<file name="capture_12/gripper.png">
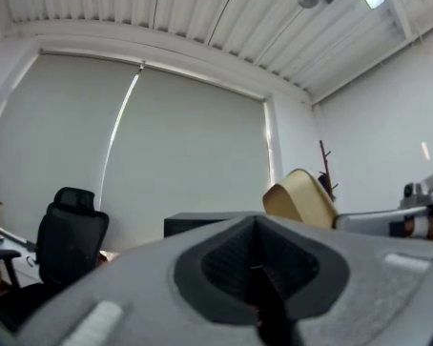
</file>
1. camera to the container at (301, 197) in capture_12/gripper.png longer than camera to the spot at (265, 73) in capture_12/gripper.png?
no
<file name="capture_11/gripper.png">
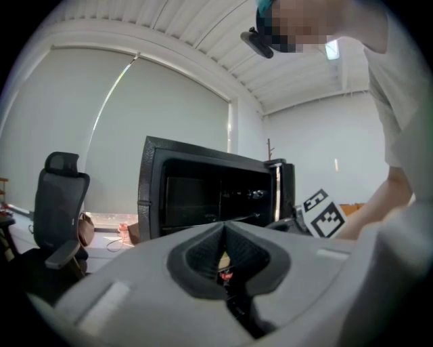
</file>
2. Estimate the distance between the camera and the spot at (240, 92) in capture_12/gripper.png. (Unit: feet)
6.1
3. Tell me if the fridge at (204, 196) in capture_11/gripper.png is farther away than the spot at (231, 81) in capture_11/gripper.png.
no
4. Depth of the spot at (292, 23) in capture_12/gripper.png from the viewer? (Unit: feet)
3.1
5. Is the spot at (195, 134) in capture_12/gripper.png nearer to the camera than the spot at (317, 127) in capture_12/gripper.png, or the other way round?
spot at (195, 134) in capture_12/gripper.png
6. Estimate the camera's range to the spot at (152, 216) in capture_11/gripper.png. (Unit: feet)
0.5
